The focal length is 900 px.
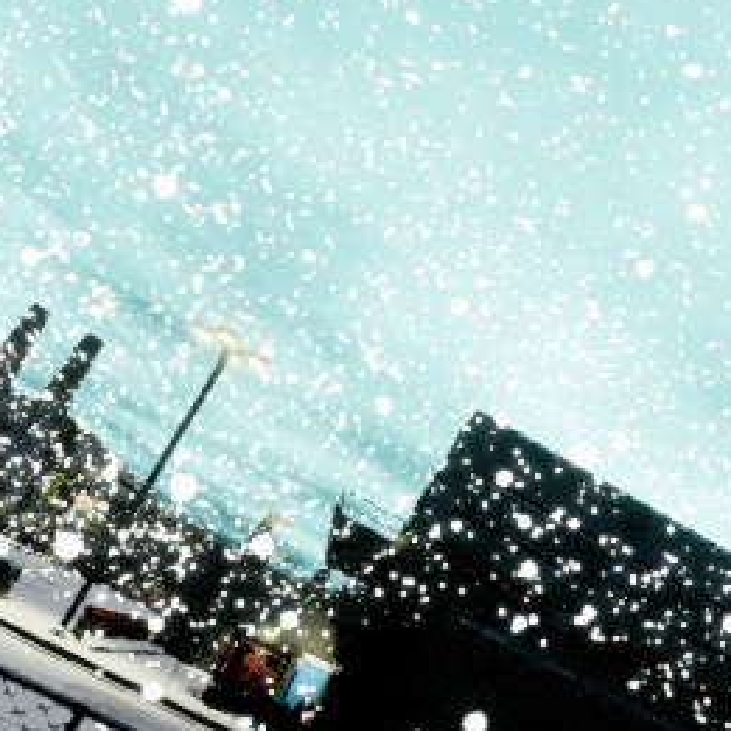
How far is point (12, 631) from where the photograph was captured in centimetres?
2384

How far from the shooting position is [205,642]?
4229 centimetres

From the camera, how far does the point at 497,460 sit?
37713 millimetres

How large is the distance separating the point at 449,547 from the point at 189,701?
46.8 feet

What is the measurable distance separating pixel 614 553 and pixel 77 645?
68.5ft

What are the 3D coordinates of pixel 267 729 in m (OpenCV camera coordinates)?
(-2.99, 11.21, 26.32)

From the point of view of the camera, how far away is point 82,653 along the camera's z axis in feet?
80.5

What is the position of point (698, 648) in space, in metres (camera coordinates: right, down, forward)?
(14.37, 12.30, 35.48)

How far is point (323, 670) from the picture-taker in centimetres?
4026

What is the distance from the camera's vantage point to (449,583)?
116 ft

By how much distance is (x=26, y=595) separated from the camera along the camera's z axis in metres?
35.0

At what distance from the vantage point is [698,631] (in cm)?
3585

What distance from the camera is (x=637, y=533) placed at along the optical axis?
36805 millimetres

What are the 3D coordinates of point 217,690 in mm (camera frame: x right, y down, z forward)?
(-4568, 10273, 27370)
